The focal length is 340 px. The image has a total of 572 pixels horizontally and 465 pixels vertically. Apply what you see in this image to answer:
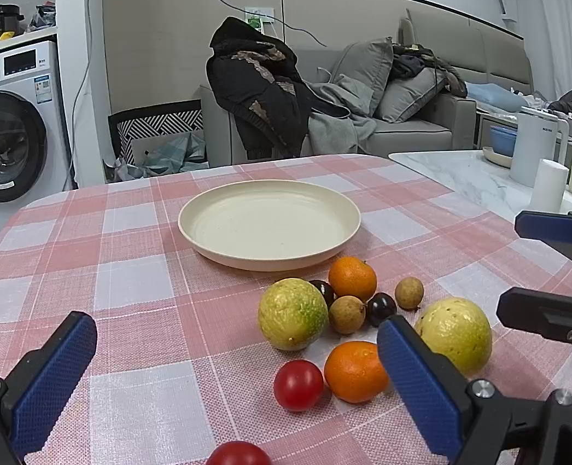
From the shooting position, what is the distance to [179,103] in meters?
1.769

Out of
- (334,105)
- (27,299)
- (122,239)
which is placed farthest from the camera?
(334,105)

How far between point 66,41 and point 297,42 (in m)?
1.436

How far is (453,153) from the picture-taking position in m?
1.110

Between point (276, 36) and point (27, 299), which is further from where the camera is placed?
point (276, 36)

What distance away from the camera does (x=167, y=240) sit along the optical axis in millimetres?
357

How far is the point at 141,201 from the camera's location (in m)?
0.456

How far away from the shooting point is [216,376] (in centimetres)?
20.1

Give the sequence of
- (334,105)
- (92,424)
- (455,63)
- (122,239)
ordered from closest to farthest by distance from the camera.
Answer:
1. (92,424)
2. (122,239)
3. (334,105)
4. (455,63)

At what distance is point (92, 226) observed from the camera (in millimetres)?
381

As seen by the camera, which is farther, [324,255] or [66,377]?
[324,255]

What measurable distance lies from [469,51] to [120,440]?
3173 mm

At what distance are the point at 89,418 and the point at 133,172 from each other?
1.433m

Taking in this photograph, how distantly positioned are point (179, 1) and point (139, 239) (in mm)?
1851

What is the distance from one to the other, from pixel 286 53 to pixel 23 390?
1.582m

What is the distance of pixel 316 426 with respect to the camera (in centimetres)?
17.0

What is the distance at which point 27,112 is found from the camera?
3.153 ft

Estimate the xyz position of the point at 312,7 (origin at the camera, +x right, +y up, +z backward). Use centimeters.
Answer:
(22.9, 148.1, -187.7)

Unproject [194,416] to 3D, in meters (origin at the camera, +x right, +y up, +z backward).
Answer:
(-0.050, -0.109, -0.172)

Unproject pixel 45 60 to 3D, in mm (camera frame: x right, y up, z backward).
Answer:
(-919, 679, -940)

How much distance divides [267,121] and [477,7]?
2.983 meters

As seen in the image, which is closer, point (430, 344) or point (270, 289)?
point (430, 344)

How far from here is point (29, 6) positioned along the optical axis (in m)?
1.180
